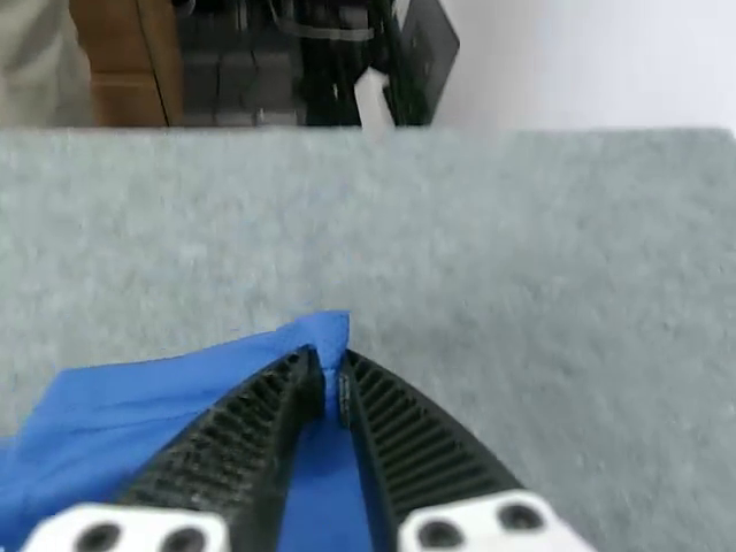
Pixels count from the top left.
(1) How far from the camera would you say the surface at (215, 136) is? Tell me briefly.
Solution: Measured from the camera, the surface at (215, 136) is 0.39 m away.
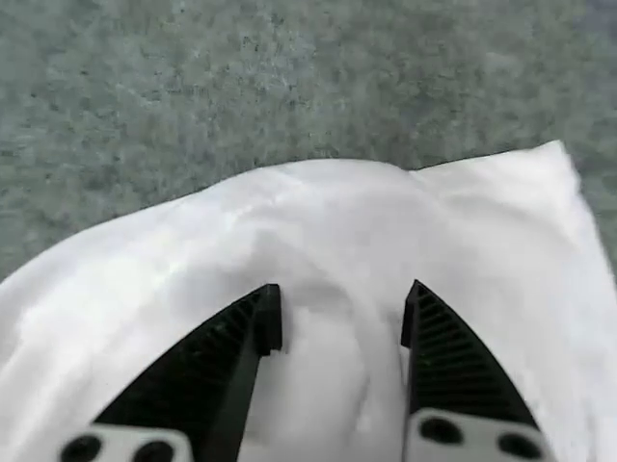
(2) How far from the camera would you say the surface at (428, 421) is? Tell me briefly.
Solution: Measured from the camera, the surface at (428, 421) is 0.08 m away.
